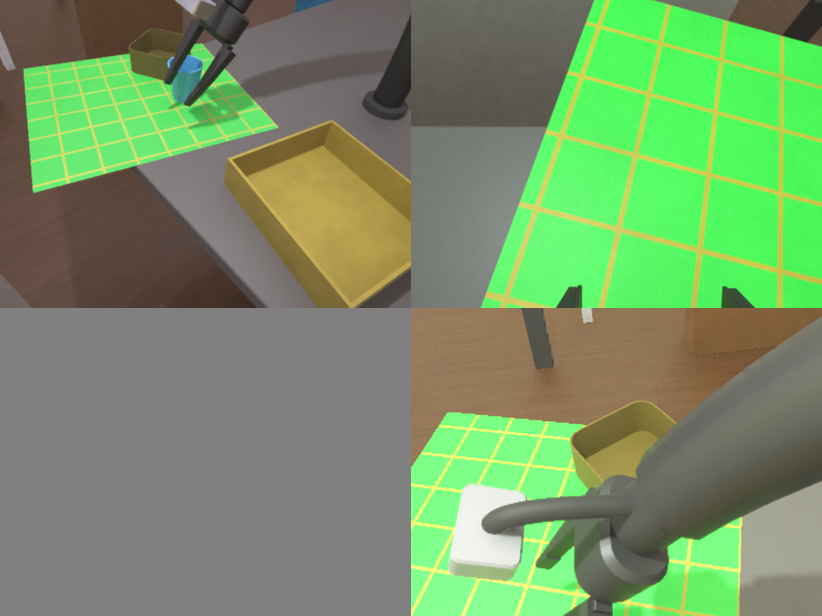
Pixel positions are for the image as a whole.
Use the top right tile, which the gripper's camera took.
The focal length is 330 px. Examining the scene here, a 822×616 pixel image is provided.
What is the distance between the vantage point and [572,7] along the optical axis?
541mm

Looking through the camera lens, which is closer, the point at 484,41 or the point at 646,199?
the point at 646,199

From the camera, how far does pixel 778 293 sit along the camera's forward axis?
0.735 ft

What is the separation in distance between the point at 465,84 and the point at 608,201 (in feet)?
1.961

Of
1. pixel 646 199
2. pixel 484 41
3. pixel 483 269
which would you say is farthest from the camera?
pixel 484 41

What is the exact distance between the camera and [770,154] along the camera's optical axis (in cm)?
26.8

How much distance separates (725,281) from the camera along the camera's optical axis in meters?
0.223

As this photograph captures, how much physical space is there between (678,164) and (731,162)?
43 millimetres

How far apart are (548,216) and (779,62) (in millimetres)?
251

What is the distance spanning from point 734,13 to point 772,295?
1.669m

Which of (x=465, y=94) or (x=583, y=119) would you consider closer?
(x=583, y=119)

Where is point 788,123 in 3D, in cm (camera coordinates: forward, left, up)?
(28.3, -14.8, 2.6)

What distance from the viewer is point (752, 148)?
0.268 m

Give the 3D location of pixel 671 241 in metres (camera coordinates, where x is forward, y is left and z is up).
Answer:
(0.229, -0.038, -0.060)

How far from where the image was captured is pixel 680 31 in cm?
31.0

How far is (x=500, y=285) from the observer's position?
20.4cm

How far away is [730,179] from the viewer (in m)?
0.254

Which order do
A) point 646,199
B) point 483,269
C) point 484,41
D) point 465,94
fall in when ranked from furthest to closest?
1. point 465,94
2. point 484,41
3. point 646,199
4. point 483,269

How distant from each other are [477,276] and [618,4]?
0.850 ft

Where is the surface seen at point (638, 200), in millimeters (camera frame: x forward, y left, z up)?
(238, -16, -33)

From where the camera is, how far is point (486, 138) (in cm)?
24.3

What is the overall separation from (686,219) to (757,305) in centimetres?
7.0

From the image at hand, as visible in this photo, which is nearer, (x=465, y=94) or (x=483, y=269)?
(x=483, y=269)
